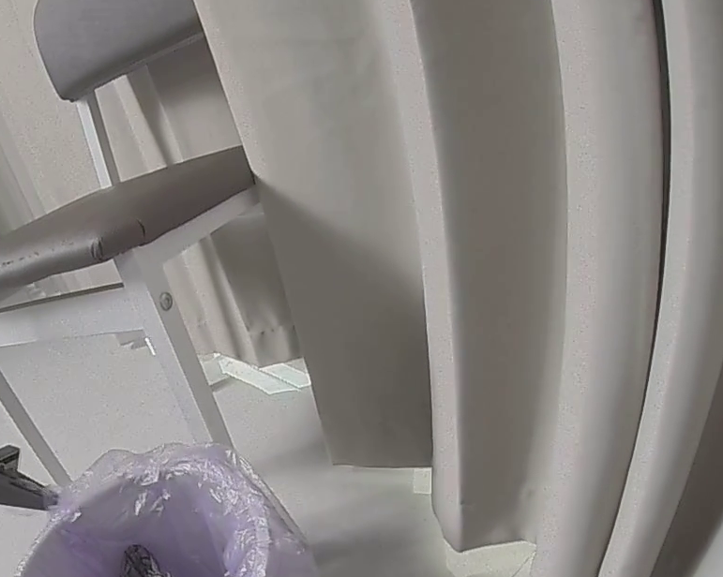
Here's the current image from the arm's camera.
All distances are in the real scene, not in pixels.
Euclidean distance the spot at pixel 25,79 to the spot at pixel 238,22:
82.1 cm
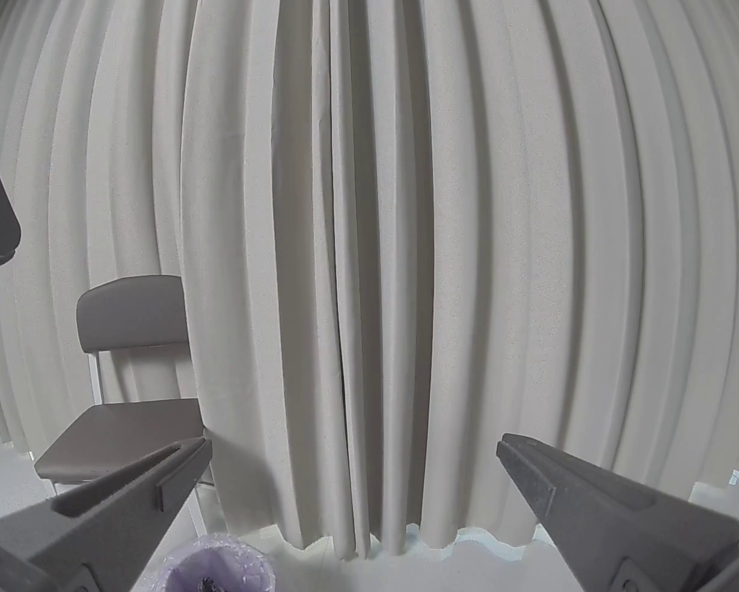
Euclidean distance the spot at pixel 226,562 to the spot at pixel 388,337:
61.1 cm
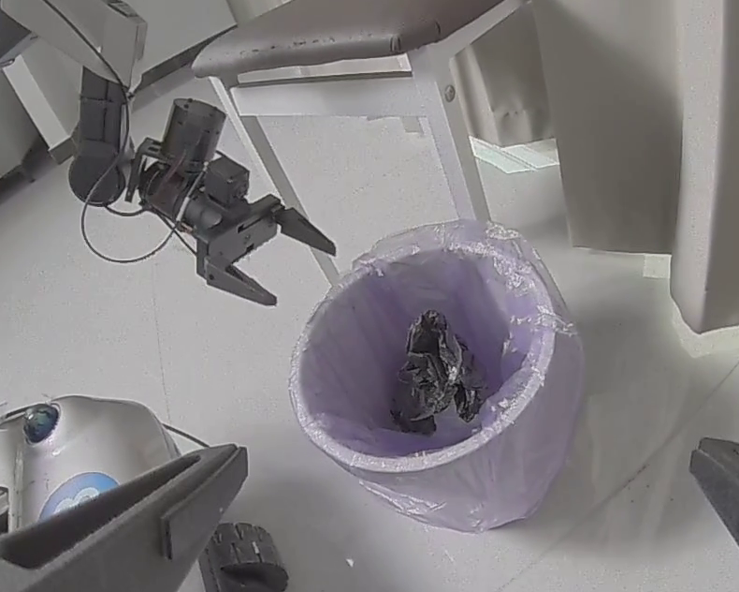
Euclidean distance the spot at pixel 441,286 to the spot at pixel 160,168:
29.2 cm
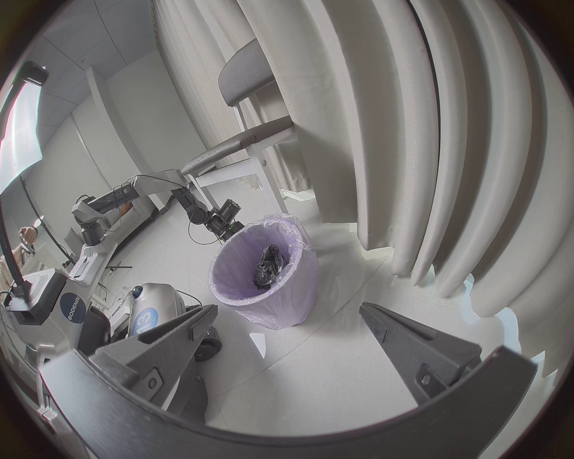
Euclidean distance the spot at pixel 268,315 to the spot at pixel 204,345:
27.0 cm
